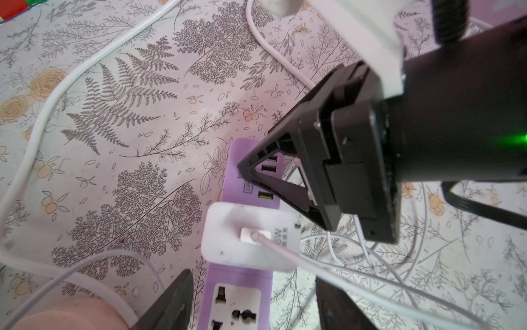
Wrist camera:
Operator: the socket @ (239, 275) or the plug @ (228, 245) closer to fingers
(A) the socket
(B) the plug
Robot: (B)
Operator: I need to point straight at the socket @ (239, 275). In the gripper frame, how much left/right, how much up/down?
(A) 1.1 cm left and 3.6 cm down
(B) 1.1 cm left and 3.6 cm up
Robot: (A)
